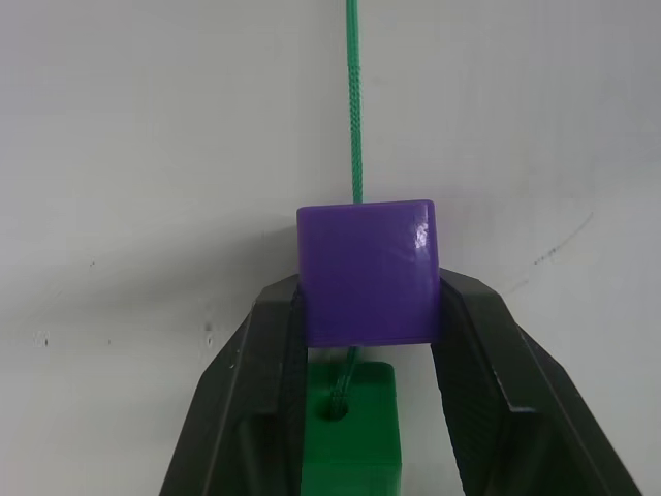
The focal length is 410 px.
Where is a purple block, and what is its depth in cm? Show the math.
Position in the image: (367, 271)
Edges: (365, 204), (374, 345)
Span in the image = √((374 − 365)² + (345 − 204)²) = 141 px
Actual span ≈ 2.9 cm
Depth = focal length × actual span / span in the image = 410 × 2.9 / 141 = 8.4 cm
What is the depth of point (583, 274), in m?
0.107
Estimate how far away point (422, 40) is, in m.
0.102
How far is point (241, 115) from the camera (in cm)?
10.6
